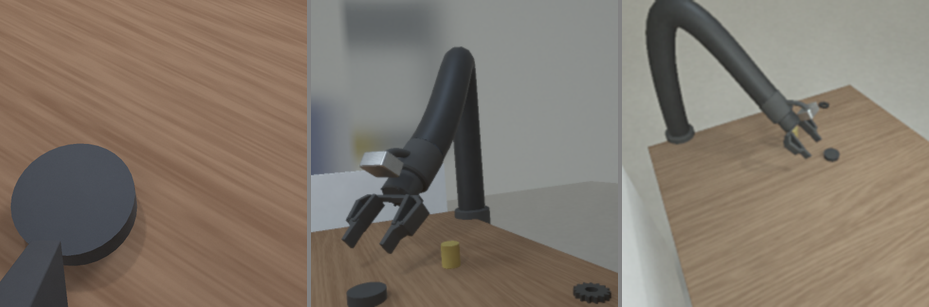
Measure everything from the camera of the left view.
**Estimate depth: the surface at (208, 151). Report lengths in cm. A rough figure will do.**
It's 17 centimetres away.

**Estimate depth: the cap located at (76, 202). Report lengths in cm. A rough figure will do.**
It's 15 centimetres away.

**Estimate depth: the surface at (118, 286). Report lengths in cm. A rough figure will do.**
It's 14 centimetres away.

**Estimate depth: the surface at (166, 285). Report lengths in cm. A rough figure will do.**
It's 14 centimetres away.

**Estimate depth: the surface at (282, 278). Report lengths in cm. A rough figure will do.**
It's 14 centimetres away.

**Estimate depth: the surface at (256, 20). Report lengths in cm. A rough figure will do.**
It's 22 centimetres away.

